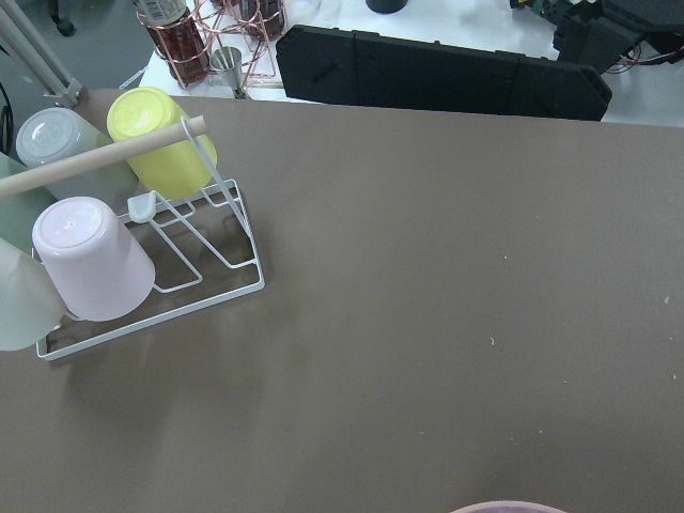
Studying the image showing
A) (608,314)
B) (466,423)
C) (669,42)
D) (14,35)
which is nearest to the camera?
(466,423)

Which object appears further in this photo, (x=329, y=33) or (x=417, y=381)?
(x=329, y=33)

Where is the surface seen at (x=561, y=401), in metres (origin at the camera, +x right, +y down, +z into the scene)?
(0.189, 0.123, 0.429)

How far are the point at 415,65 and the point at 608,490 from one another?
1.522ft

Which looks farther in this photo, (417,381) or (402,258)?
(402,258)

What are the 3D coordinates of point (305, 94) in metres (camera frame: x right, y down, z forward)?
(-0.050, -0.221, 0.666)

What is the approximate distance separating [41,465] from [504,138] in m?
0.562

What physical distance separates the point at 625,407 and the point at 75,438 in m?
0.488

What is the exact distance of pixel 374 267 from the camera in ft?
1.634

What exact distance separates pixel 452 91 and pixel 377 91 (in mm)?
93

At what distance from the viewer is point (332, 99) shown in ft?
2.156

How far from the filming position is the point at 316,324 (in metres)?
0.479

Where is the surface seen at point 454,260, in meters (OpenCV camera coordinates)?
(0.111, 0.001, 0.493)

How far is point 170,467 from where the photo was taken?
0.436m

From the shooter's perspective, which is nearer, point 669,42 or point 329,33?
point 329,33

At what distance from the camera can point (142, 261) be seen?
412mm

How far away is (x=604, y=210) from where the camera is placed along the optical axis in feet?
1.642

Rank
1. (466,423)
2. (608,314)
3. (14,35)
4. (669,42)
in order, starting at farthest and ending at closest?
(669,42)
(14,35)
(608,314)
(466,423)

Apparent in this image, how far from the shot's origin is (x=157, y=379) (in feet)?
1.544

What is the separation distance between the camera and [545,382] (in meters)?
0.437

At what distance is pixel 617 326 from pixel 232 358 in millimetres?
356

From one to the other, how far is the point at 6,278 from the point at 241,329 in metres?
0.198

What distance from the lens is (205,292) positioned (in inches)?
19.86
